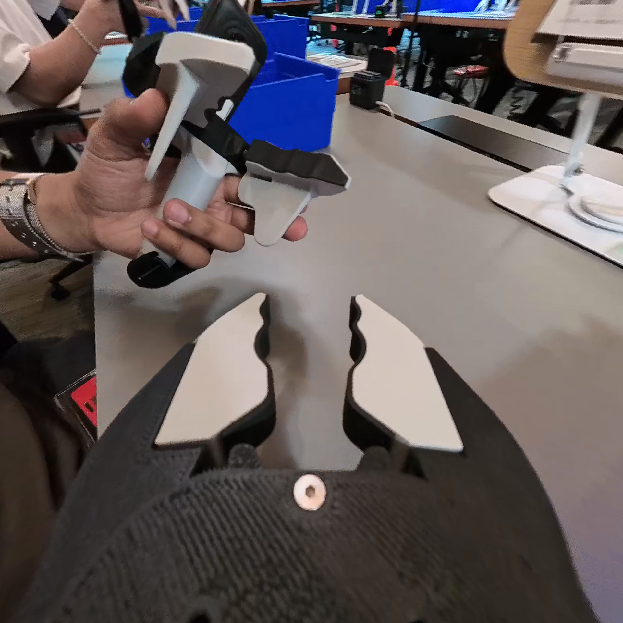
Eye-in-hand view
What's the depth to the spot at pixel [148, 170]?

113mm

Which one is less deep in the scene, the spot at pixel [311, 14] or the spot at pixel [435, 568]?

the spot at pixel [435, 568]

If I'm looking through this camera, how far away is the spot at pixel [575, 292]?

243mm

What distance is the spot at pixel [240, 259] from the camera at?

285mm

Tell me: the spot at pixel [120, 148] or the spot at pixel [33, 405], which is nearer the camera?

the spot at pixel [120, 148]

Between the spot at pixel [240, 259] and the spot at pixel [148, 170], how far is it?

172mm

